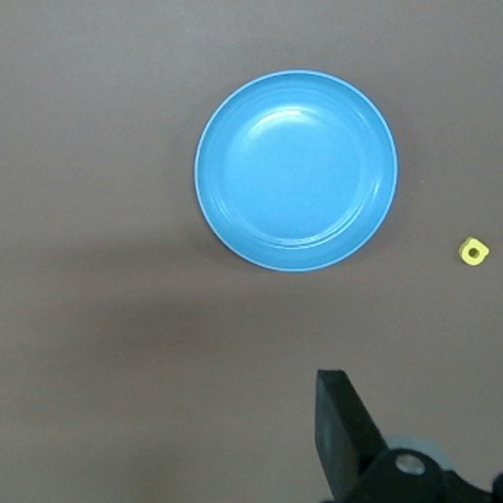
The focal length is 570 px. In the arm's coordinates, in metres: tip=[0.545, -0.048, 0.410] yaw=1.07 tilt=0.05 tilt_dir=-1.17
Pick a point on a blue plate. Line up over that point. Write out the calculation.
Blue plate: at (296, 171)
Where the gripper would land: (190, 177)
Gap right in the image ≈ 0.107 m
Gap up in the image ≈ 0.005 m
Image right, in the arm's axes = (cos(yaw), sin(yaw)) = (cos(1.07), sin(1.07)) = (0.480, 0.877)
Image up, in the arm's axes = (-sin(yaw), cos(yaw)) = (-0.877, 0.480)
Move = gap right × image right + gap up × image up = 0.107 × (0.480, 0.877) + 0.005 × (-0.877, 0.480) = (0.047, 0.096) m
Goal = tip + move = (0.545, -0.048) + (0.047, 0.096) = (0.592, 0.048) m
Distance to move = √(0.047² + 0.096²) = 0.107 m
Lined up before the move (within 0.02 m)? 0.107 ≥ 0.02, so no
